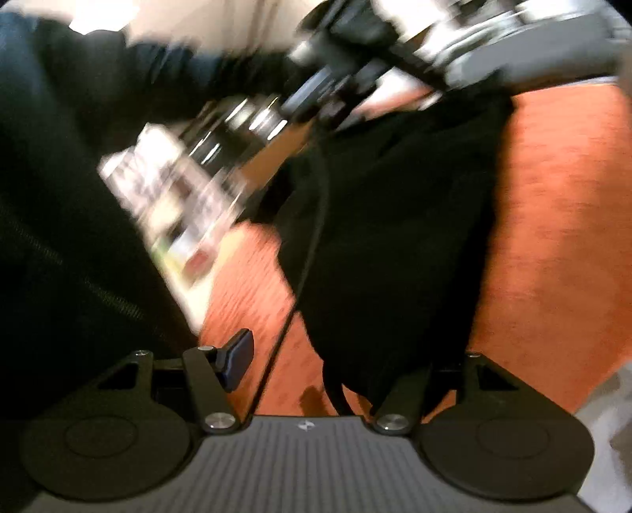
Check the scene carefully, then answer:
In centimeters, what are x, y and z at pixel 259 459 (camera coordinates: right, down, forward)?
(-0.9, 3.6, 4.6)

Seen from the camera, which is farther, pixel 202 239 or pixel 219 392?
pixel 202 239

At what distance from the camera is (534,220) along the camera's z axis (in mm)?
165

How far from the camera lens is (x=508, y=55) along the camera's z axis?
0.275m

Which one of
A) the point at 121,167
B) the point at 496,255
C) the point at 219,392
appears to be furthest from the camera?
the point at 121,167

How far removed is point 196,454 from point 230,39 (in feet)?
17.046

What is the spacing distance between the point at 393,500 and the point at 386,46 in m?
0.347

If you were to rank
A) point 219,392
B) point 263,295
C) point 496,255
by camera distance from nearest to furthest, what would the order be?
point 219,392, point 496,255, point 263,295

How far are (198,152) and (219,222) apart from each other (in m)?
2.983

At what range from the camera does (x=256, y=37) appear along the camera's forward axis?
3765mm

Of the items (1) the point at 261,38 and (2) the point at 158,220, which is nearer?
(2) the point at 158,220

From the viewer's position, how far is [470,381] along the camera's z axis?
71 millimetres

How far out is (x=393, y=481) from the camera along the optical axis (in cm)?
3.9

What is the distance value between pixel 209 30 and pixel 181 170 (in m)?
2.386

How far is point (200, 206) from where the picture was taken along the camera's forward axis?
2700 millimetres

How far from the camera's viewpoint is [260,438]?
5.2 cm

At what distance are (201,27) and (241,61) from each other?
3.900 m

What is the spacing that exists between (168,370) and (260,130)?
18.564ft

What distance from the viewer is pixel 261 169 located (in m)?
0.991

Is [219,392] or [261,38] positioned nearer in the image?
[219,392]

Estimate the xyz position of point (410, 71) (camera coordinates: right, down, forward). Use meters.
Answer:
(0.114, -0.213, 0.260)

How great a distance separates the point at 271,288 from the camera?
1.222ft

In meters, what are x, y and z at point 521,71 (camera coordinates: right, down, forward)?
(0.282, -0.254, 0.245)
